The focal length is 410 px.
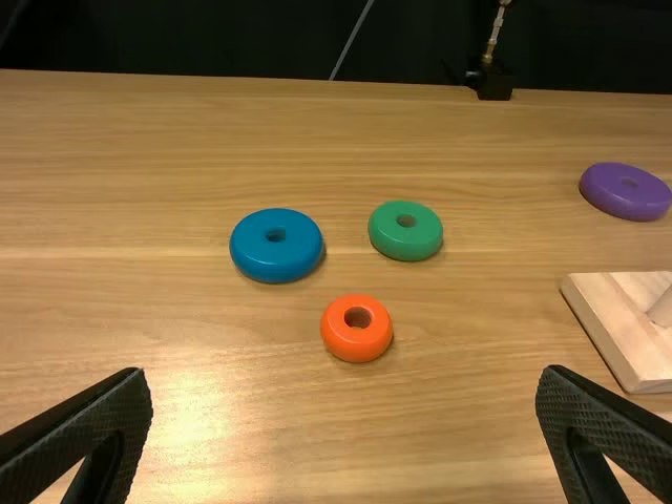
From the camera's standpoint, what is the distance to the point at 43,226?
12.33 inches

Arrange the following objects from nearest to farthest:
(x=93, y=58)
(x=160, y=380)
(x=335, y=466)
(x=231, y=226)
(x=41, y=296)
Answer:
(x=335, y=466) < (x=160, y=380) < (x=41, y=296) < (x=231, y=226) < (x=93, y=58)

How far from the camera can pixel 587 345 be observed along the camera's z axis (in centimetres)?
26.3

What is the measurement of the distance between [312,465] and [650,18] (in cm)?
81.8

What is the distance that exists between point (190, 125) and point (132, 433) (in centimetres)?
43.2

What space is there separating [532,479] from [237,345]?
172mm

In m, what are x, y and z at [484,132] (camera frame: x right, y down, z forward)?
(0.172, -0.139, 0.486)

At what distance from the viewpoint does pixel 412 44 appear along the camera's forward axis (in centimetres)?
64.6

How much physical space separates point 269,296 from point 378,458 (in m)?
0.123

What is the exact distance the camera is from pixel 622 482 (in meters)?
0.060

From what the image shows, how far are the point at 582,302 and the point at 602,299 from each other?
12 mm

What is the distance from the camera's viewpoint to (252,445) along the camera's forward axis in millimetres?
204

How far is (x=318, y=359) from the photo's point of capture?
244 mm

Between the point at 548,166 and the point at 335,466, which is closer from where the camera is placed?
the point at 335,466

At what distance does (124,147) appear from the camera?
1.334 feet

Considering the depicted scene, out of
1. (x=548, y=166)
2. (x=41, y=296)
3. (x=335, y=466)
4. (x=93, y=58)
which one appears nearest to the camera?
(x=335, y=466)

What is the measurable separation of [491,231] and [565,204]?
0.316 feet

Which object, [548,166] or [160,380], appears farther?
[548,166]

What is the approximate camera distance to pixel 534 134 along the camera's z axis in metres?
0.490

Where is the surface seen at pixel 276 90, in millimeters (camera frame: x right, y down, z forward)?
(-82, -208, 535)

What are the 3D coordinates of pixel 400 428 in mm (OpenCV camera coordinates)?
(32, 94, 216)

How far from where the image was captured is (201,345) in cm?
24.5

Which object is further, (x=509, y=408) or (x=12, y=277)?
(x=12, y=277)
